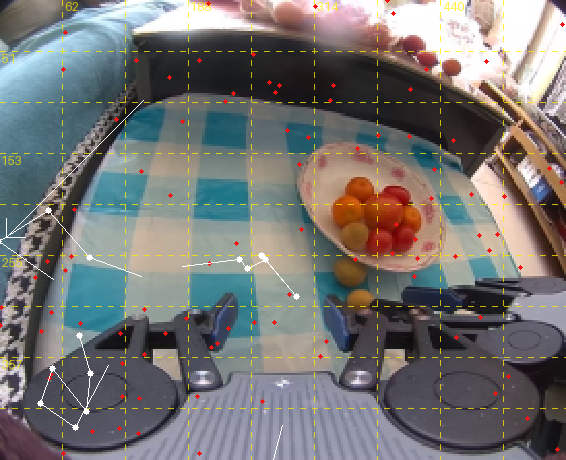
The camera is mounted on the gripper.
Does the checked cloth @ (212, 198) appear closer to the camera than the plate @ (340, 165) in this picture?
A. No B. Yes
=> B. Yes
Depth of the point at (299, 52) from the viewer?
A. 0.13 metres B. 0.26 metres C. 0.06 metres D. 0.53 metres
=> B. 0.26 metres
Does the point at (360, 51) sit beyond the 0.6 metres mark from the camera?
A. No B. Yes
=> A. No
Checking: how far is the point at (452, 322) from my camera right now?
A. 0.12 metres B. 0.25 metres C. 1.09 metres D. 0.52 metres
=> A. 0.12 metres
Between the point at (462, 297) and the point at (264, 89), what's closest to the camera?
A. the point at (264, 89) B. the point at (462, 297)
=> B. the point at (462, 297)
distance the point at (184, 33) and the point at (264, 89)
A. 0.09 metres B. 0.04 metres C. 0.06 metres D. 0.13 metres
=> D. 0.13 metres
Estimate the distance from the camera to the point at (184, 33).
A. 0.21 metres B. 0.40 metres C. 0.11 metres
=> A. 0.21 metres
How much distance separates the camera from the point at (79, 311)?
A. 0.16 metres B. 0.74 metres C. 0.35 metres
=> A. 0.16 metres
